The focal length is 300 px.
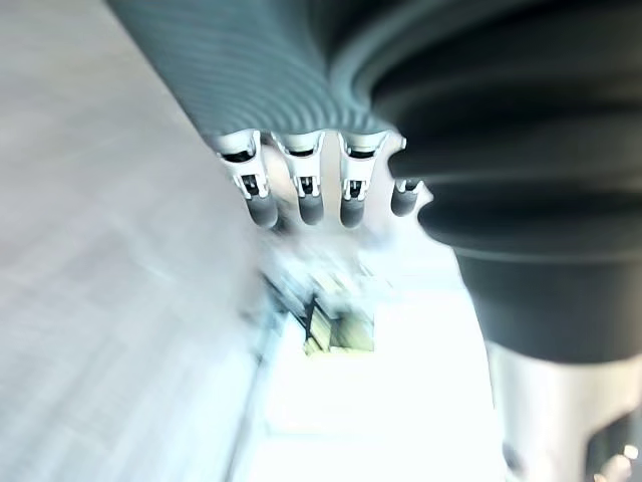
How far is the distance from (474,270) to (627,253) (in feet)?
0.108

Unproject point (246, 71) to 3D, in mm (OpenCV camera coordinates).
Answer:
(-19, -41, 70)

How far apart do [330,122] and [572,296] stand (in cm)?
7.6

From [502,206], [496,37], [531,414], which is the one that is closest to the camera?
[496,37]

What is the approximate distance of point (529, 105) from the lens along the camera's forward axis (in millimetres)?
56

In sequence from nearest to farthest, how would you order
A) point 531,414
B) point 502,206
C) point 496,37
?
point 496,37 < point 502,206 < point 531,414

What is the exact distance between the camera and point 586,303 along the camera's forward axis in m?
0.076

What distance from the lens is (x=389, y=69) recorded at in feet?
0.197

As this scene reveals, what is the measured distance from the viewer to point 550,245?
2.59 inches

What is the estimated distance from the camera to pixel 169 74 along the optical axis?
7.5 centimetres

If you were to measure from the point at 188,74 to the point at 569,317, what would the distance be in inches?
4.46

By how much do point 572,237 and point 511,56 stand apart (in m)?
0.038

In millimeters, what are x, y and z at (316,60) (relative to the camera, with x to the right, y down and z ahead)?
(-3, -40, 64)

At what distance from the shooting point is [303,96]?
0.074 metres

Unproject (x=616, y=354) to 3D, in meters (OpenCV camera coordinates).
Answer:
(0.075, 0.027, 0.079)

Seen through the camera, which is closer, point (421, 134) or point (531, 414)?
point (421, 134)

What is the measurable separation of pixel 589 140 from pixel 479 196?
0.073ft

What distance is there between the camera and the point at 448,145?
0.065m

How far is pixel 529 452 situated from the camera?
0.102 meters

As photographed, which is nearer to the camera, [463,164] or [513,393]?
[463,164]

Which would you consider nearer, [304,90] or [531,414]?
[304,90]

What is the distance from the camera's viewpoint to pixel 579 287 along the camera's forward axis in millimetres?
75

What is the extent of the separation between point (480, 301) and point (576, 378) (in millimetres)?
31
